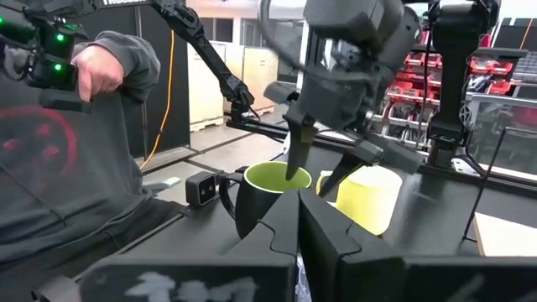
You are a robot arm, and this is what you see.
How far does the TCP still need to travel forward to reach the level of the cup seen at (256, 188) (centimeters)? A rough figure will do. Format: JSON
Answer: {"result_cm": 18}
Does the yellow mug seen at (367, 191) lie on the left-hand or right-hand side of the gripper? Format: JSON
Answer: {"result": "right"}
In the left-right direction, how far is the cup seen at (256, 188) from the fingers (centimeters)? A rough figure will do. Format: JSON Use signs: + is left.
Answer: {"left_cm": 3}
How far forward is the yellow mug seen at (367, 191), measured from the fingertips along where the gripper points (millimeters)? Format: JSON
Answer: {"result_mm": 235}
